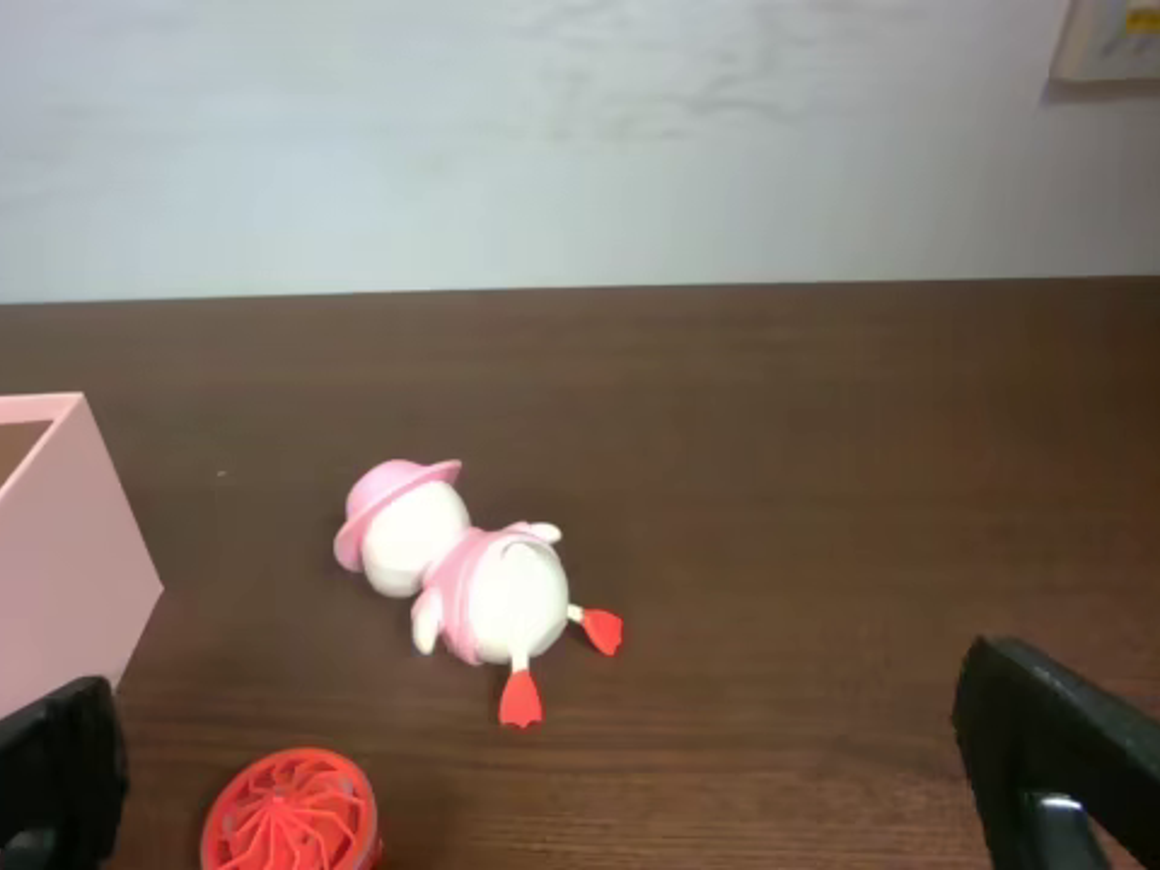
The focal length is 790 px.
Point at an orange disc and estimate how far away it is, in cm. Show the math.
Location: (296, 810)
Endpoints: (211, 809), (375, 809)
Apparent size = 375 - 211 = 164 px
Actual size ≈ 5.1 cm
Depth = focal length * actual size / apparent size = 790 * 5.1 / 164 = 24.6 cm
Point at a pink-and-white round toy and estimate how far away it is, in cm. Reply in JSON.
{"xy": [489, 578], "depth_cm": 29.0}
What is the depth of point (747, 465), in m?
0.415
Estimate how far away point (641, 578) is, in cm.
34.9
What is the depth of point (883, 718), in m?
0.283
